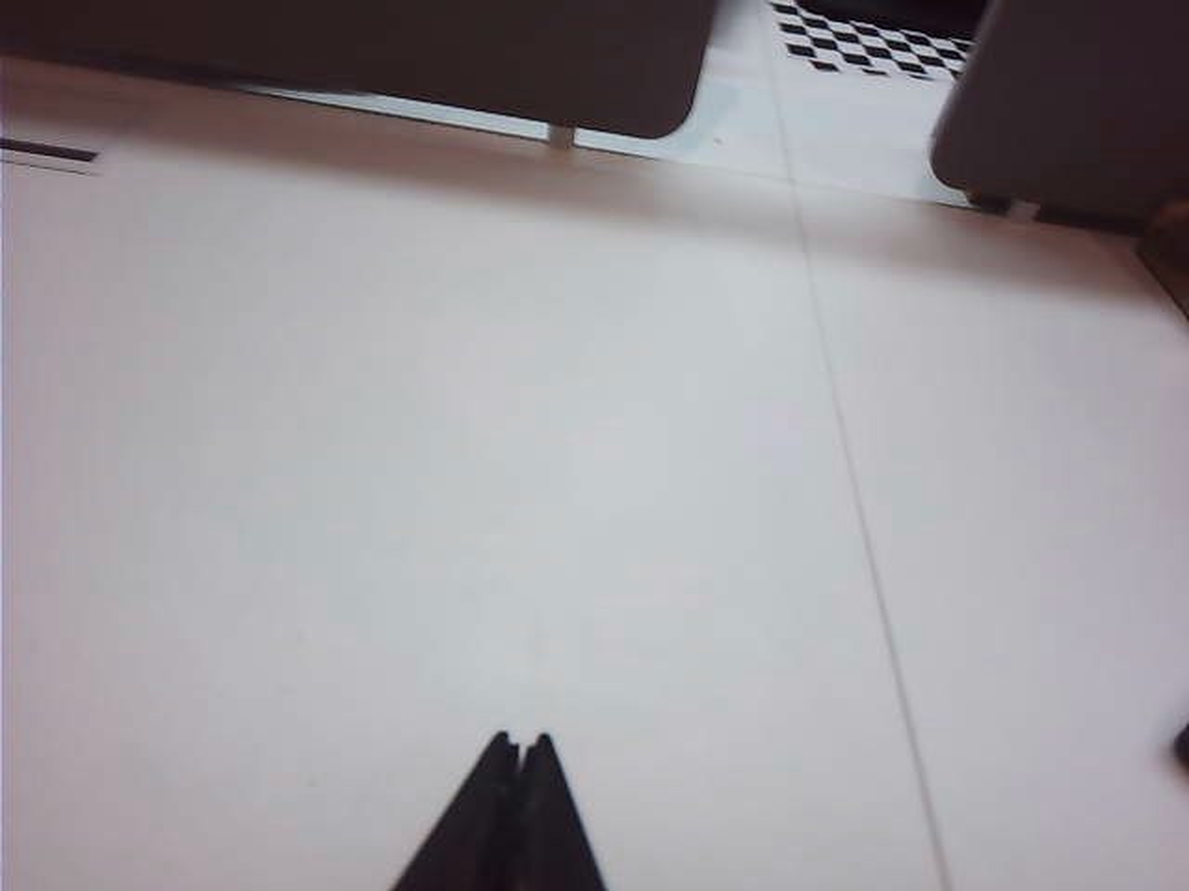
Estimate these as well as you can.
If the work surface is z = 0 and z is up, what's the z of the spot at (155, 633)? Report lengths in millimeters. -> 0 mm
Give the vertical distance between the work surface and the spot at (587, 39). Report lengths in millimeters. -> 94 mm
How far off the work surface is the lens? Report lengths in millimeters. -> 329 mm
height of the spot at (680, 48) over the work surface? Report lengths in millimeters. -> 99 mm
